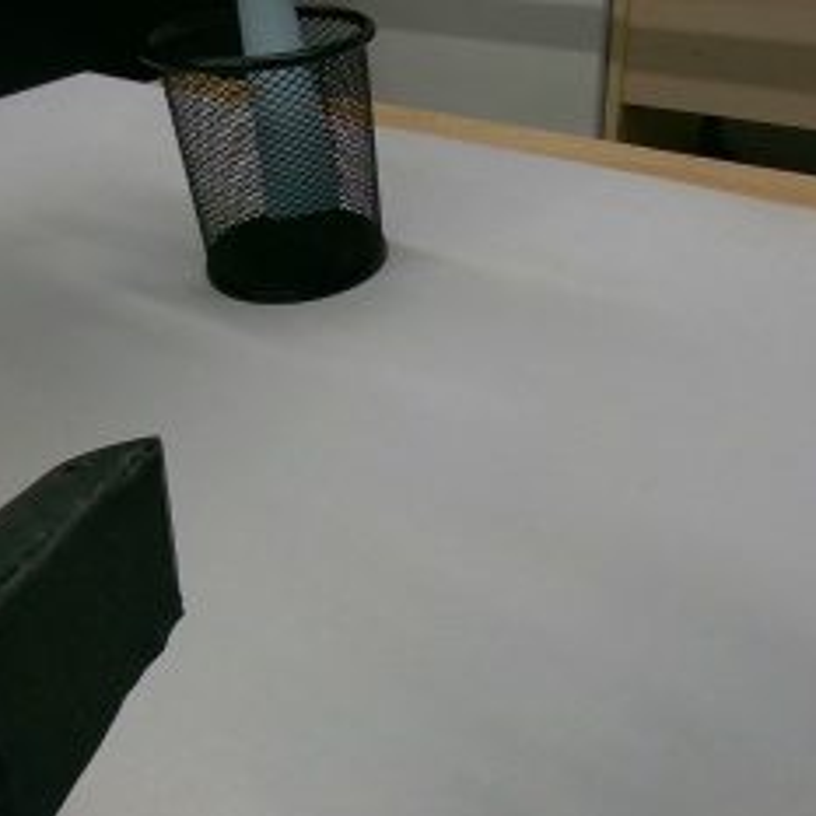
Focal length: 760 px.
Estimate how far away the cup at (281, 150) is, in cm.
30.3
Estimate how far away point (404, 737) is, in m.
0.172
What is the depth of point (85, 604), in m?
0.074
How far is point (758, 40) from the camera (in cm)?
126.8
